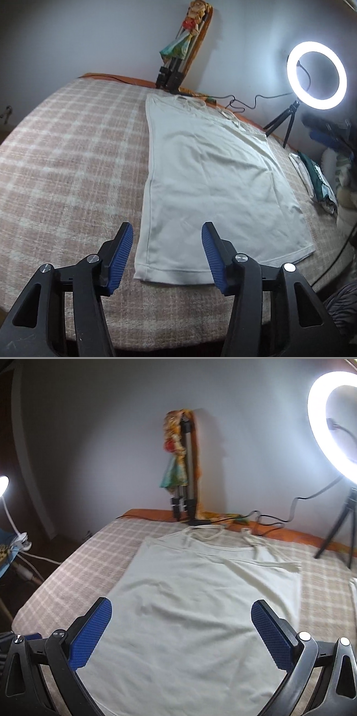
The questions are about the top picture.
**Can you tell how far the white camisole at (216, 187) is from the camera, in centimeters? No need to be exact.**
26 cm

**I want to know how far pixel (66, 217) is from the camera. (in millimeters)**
152 mm

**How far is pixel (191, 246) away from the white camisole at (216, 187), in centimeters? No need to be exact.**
11 cm

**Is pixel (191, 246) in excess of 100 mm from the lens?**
yes

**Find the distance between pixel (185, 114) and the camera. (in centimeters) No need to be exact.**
40 cm

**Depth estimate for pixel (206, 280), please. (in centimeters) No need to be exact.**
16 cm

